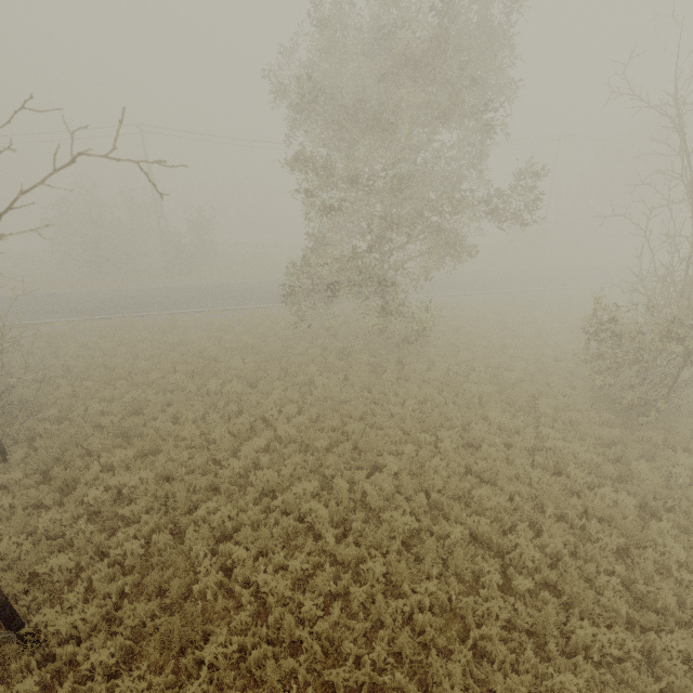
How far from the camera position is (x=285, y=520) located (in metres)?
7.91

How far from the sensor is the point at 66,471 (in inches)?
371

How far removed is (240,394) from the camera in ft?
43.7

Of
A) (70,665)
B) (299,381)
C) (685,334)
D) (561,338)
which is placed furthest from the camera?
(561,338)

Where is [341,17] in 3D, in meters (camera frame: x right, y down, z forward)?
(-0.19, -12.55, 13.23)

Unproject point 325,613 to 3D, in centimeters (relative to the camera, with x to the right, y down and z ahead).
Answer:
(-39, 499, 648)

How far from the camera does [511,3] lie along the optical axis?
1264 cm

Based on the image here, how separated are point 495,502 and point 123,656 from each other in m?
7.69

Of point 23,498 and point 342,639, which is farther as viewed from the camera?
point 23,498

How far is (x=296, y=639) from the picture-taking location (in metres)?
5.99

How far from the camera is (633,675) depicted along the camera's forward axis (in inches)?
214

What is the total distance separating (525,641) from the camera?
6016 millimetres

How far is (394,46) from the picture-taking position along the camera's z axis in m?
11.0

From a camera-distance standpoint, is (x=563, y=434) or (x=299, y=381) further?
(x=299, y=381)

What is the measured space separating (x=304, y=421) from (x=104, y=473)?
5626 millimetres

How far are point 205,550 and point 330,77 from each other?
1689 centimetres

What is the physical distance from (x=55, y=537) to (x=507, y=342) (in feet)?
59.4

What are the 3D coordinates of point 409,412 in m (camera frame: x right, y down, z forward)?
(2.13, 2.20, 11.64)

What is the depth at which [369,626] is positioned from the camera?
6098 millimetres

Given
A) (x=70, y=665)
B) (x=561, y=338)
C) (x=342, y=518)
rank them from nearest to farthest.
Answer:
1. (x=70, y=665)
2. (x=342, y=518)
3. (x=561, y=338)

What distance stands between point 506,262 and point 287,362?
30.3 metres

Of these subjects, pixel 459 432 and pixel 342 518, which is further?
pixel 459 432

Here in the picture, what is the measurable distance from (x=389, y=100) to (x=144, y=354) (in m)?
14.7
